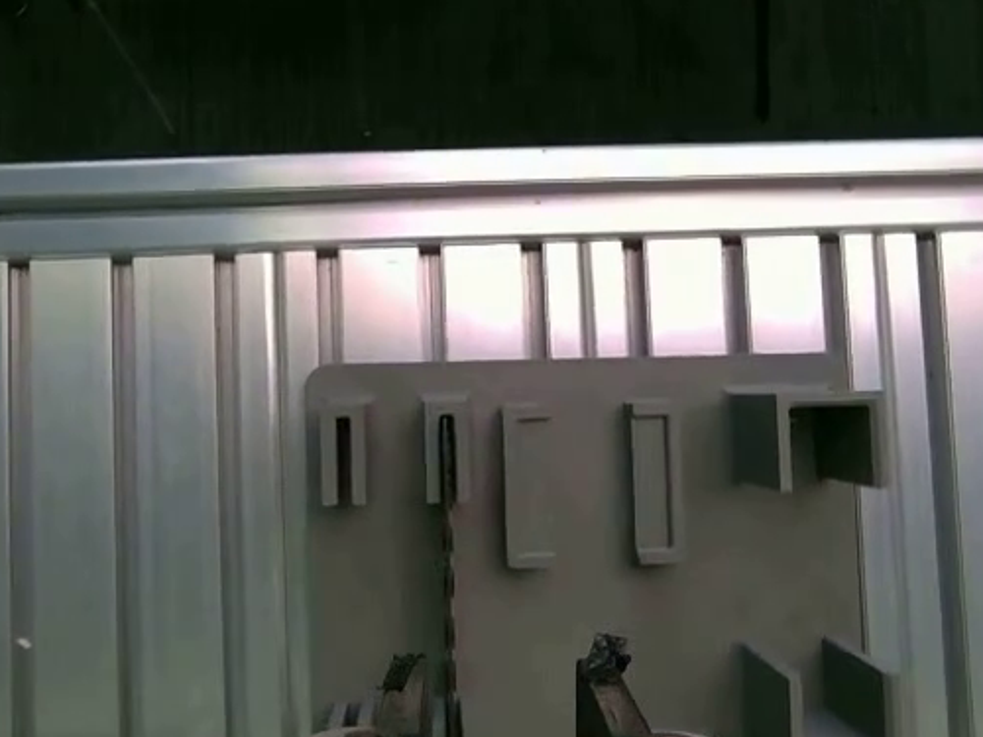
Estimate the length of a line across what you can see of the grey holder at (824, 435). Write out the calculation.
True size ≈ 5.1 cm
Edge pixels: (730, 440), (883, 440)
Size in pixels = 883 − 730 = 153 px
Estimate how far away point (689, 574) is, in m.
0.292
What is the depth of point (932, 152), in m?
0.309
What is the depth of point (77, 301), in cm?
29.7
